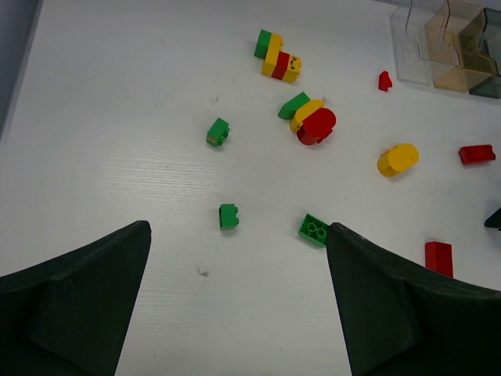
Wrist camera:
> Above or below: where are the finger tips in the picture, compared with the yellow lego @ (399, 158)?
In the picture, the finger tips are below the yellow lego @ (399, 158).
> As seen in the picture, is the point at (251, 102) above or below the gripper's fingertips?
The point at (251, 102) appears above the gripper's fingertips in the picture.
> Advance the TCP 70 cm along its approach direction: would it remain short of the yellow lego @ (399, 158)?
No.
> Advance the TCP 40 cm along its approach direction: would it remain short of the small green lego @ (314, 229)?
No.
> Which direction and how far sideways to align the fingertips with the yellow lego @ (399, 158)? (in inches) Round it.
10 in to the right to line up with the yellow lego @ (399, 158).
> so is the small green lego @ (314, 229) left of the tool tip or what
No.
